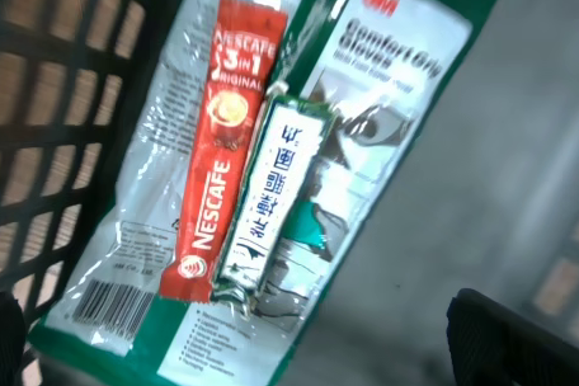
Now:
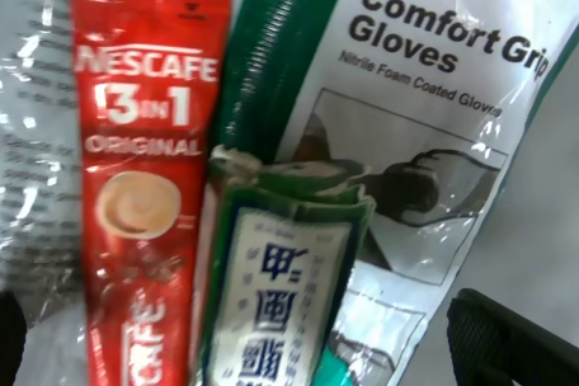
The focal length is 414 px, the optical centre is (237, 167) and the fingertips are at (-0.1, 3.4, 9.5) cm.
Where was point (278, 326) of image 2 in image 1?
[285, 168]
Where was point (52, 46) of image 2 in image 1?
[203, 31]
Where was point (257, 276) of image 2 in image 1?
[279, 139]
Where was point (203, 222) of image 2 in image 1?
[257, 120]
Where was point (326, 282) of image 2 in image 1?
[311, 149]
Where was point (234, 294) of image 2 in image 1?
[267, 146]
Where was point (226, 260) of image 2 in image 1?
[266, 129]
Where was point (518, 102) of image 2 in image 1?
[422, 87]
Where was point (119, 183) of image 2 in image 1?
[222, 95]
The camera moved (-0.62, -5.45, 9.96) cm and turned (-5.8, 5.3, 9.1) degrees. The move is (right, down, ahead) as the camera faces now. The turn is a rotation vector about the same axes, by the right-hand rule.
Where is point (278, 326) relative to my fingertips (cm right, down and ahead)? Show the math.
Match in image 1: (285, 168)
Lens distortion: small
Corrected for the turn = (285, 168) rotated by (5.8, -5.3, -9.1) degrees = (243, 122)
Shift in y = 122 - 326 = -204 px
Pixels from centre = 122 - 167 = -45 px
Depth = (focal length * move down - pixels from centre * move ahead) / shift = (414 * (-5.45) - (-45) * 9.96) / (-204) = (-2256.3 - (-448.2)) / (-204) = -1808.1 / (-204) = 8.9 cm
Right of the camera = (x - centre x) * depth / focal length = (278 - 237) * 8.9 / 414 = 0.9 cm
Down from the camera = (y - centre y) * depth / focal length = (326 - 167) * 8.9 / 414 = 3.4 cm
Offset = (right, down, depth) - fingertips = (0.9, 3.4, 8.9) - (-0.1, 3.4, 9.5) = (1.0, 0.0, -0.6) cm
Would the fingertips close on that exact spot? yes
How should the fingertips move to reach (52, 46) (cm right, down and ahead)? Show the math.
Match in image 1: (203, 31)
Lens distortion: small
Corrected for the turn = (203, 31) rotated by (5.8, -5.3, -9.1) degrees = (136, -9)
Shift in x = 136 - 52 = 84 px
Pixels from centre = 136 - 237 = -101 px
Depth = (focal length * move right - pixels from centre * move ahead) / shift = (414 * (-0.62) - (-101) * 9.96) / 84 = (-256.68 - (-1005.96)) / 84 = 749.28 / 84 = 8.9 cm
Right of the camera = (x - centre x) * depth / focal length = (52 - 237) * 8.9 / 414 = -4.0 cm
Down from the camera = (y - centre y) * depth / focal length = (46 - 167) * 8.9 / 414 = -2.6 cm
Offset = (right, down, depth) - fingertips = (-4.0, -2.6, 8.9) - (-0.1, 3.4, 9.5) = (-3.9, -6.0, -0.6) cm
Would the fingertips close on that exact spot? no
